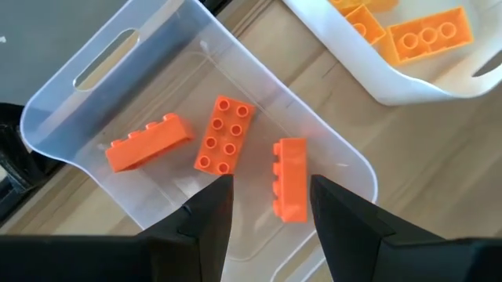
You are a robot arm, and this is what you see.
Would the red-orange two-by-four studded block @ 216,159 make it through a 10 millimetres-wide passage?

Nope

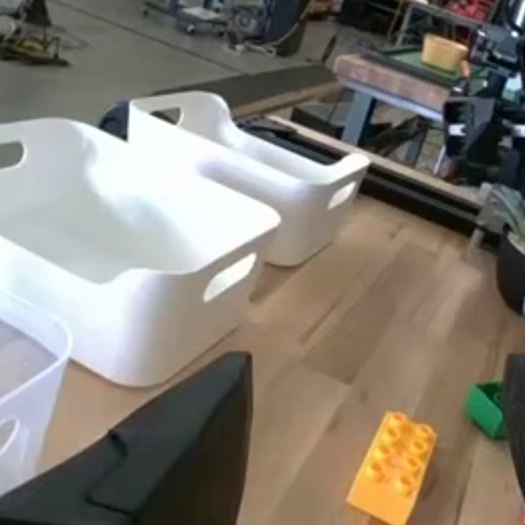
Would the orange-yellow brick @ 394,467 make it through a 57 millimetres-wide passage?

Yep

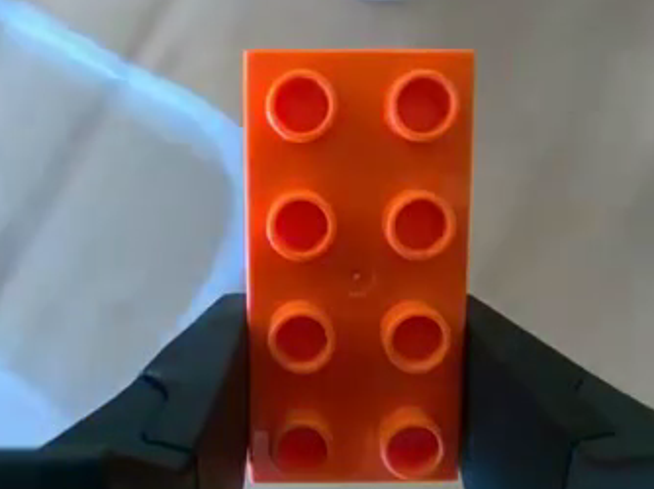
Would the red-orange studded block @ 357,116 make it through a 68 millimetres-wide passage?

Yep

